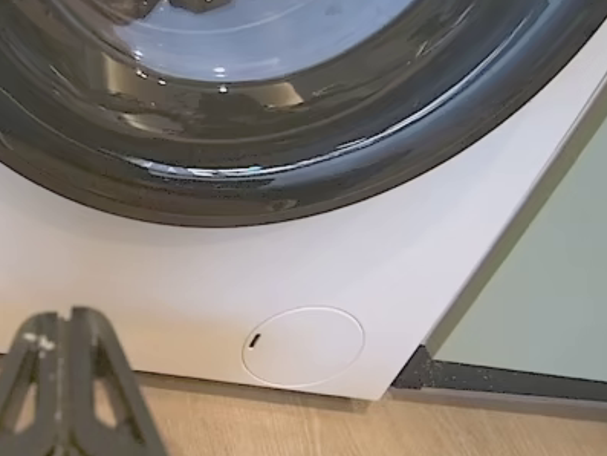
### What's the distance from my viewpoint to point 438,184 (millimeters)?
637 millimeters.

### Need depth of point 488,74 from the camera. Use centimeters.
54.3 centimeters.

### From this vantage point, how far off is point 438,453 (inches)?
32.5 inches.

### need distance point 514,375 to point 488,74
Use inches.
16.4 inches.

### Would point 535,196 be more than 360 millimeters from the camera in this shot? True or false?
True.

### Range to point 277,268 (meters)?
0.655 meters.

